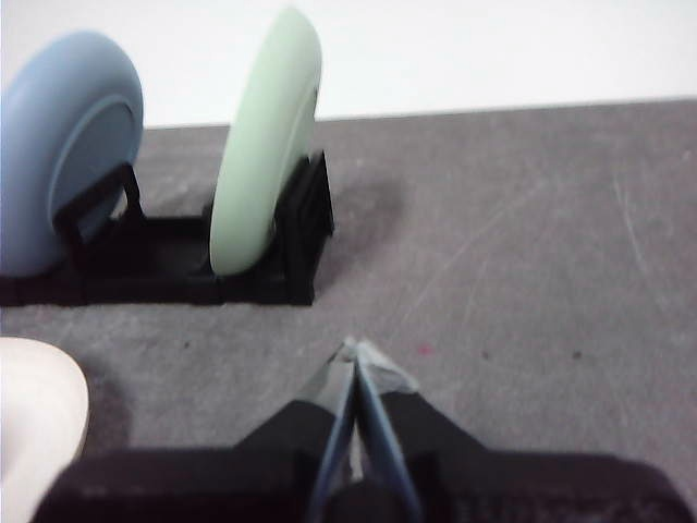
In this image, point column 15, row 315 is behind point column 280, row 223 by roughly 2.0 inches.
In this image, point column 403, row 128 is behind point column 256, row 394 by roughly 15.7 inches.
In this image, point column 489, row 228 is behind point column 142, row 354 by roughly 4.0 inches.
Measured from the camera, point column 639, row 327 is 12.2 inches away.
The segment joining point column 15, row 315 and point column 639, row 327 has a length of 17.6 inches.
